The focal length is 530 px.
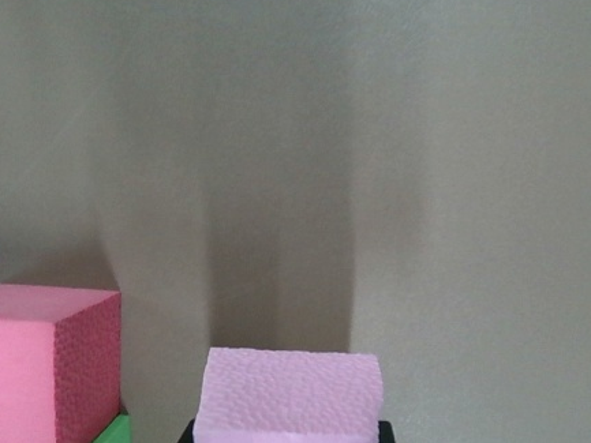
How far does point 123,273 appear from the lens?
0.247 metres

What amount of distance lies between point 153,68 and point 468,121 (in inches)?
5.46

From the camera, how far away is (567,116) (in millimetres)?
224

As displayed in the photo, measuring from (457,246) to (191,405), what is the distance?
144mm

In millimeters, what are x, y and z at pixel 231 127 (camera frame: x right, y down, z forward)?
(-28, -41, 238)

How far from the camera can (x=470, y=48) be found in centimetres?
22.7

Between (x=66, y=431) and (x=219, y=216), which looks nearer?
(x=66, y=431)

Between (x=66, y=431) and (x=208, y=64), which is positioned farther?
(x=208, y=64)

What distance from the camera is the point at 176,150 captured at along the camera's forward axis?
241 millimetres

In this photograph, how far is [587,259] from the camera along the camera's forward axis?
226 millimetres

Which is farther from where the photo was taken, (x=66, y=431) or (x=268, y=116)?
(x=268, y=116)

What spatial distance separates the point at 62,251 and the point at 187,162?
7.2 centimetres

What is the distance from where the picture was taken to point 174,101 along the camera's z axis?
0.240 metres

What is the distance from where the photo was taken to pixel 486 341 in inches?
9.12

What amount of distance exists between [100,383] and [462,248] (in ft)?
0.555

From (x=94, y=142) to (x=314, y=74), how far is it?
102 millimetres

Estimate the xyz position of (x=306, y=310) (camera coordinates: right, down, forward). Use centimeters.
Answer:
(0.5, 4.1, 23.9)

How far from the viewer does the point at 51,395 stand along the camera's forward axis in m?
0.191

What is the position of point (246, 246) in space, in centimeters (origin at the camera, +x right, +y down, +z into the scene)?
(-2.2, 1.1, 24.0)

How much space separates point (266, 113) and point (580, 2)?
0.457 feet

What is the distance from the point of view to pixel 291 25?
0.766 feet
